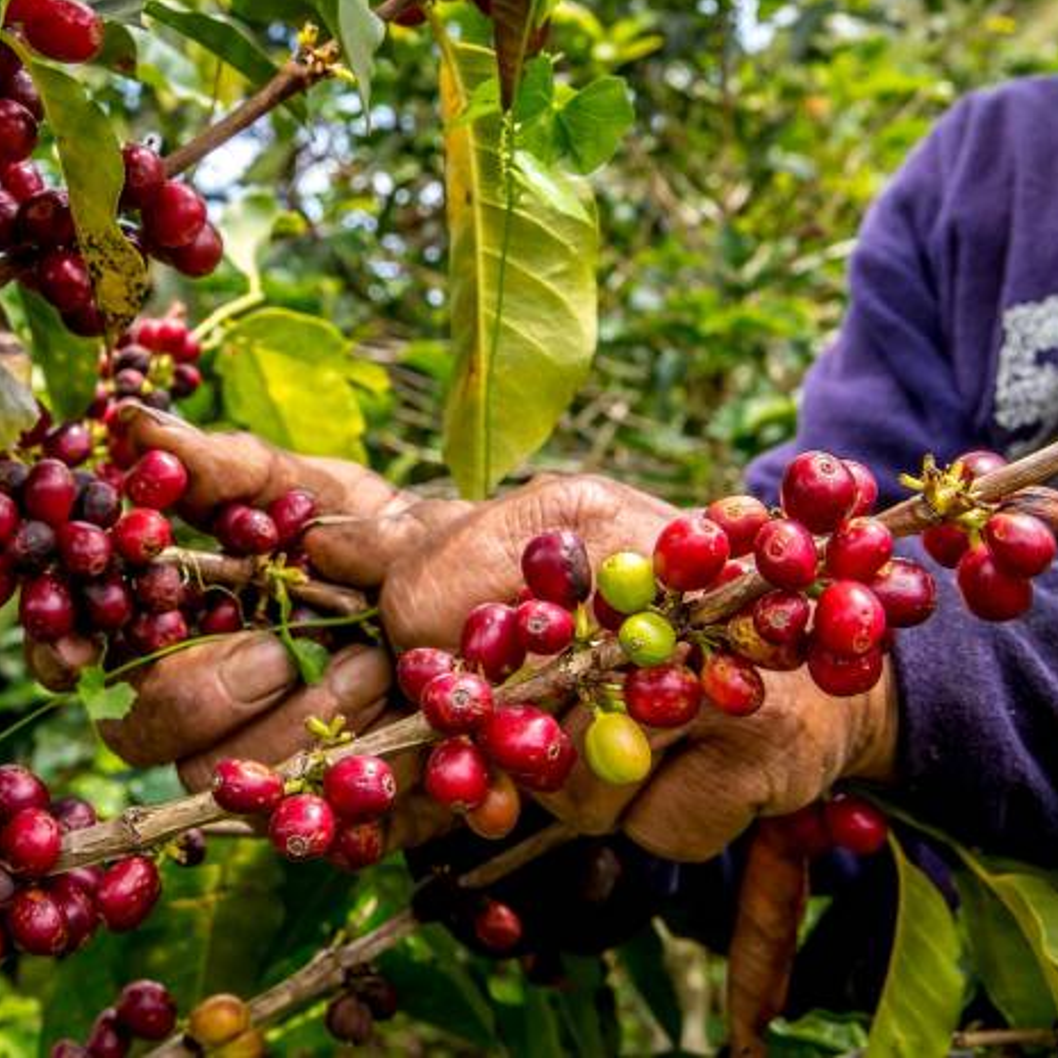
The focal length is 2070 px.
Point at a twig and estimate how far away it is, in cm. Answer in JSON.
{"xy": [308, 69], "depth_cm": 42.5}
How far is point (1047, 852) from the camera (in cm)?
46.2
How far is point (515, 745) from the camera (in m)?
0.374
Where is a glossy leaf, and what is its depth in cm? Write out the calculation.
Pixel: (508, 287)
Edge pixels: (485, 51), (517, 465)
Span in the image = √((517 - 485)² + (465 - 51)²) = 415 px
True span ≈ 9.9 cm
Depth = focal length × true span / span in the image = 2070 × 9.9 / 415 = 49.4 cm
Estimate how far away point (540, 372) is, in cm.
49.3
